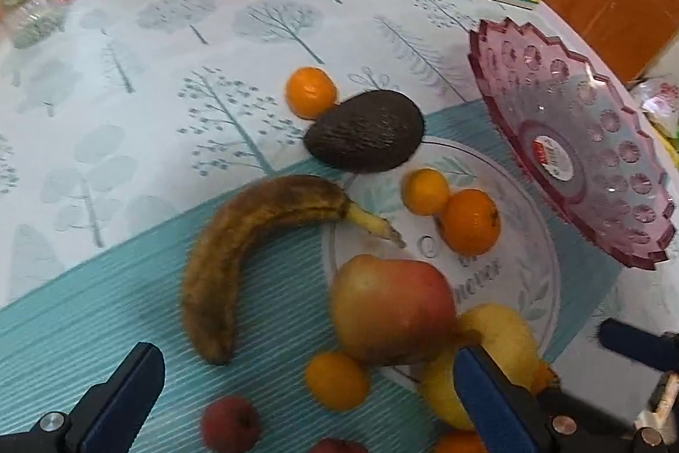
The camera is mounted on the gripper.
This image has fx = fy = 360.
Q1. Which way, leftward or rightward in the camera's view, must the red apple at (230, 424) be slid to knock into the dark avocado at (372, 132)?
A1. rightward

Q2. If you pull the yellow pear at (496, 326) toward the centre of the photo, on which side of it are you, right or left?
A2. left

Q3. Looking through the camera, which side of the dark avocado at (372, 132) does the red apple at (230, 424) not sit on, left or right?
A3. right

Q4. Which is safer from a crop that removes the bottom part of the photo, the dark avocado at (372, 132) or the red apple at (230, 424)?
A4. the dark avocado

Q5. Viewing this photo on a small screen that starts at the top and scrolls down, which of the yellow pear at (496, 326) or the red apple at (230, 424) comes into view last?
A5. the red apple

